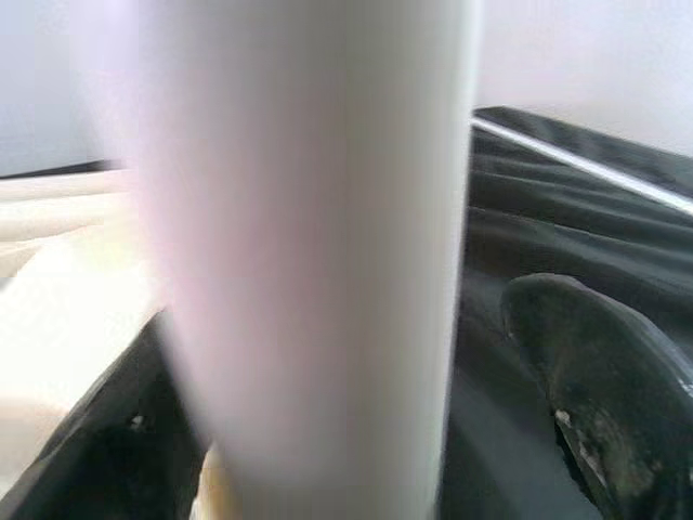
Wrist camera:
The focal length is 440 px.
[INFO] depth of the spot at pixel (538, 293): 8.5 cm.
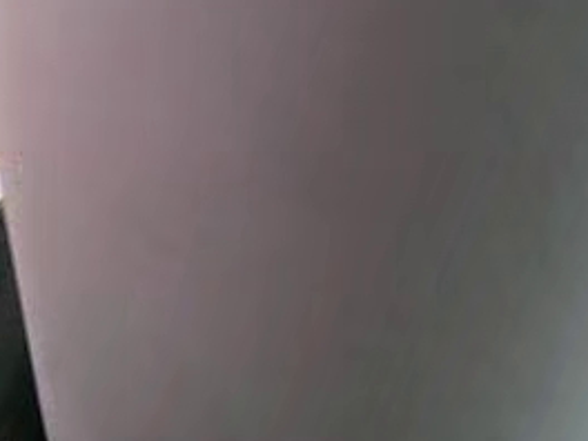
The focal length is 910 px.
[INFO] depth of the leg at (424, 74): 4.5 cm.
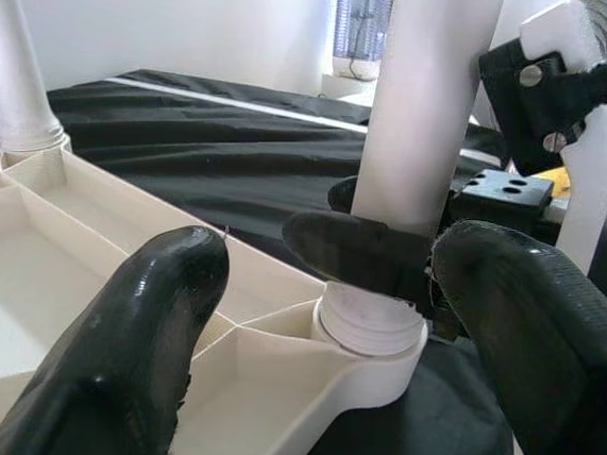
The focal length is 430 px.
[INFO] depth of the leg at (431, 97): 14.3 cm.
